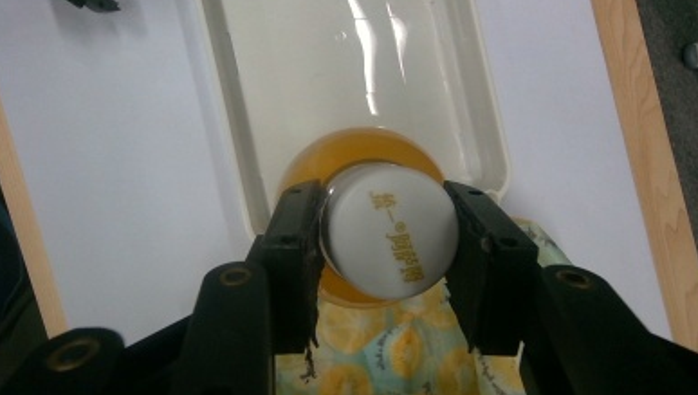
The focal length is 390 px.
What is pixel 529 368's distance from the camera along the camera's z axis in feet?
0.243

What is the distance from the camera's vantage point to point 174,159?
29.6cm

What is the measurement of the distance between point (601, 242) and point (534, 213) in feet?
0.246

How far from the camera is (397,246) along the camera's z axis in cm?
9.1

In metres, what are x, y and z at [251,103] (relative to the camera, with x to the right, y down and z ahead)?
(-0.076, -0.073, 0.303)

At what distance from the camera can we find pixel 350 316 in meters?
0.235

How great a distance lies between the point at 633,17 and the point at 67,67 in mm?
522

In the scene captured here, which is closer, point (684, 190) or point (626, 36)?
point (626, 36)

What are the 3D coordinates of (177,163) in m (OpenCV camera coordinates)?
(-0.131, -0.026, 0.296)

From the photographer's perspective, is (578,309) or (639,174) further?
(639,174)

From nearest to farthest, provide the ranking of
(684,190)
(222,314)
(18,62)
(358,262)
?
(222,314) → (358,262) → (18,62) → (684,190)

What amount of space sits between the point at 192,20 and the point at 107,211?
0.159 metres

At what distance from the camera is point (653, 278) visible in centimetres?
37.7

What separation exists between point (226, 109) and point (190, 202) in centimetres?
7.8

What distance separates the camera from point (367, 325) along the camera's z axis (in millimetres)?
237

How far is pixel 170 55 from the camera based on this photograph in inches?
11.62

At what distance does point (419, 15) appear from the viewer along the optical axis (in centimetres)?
33.0
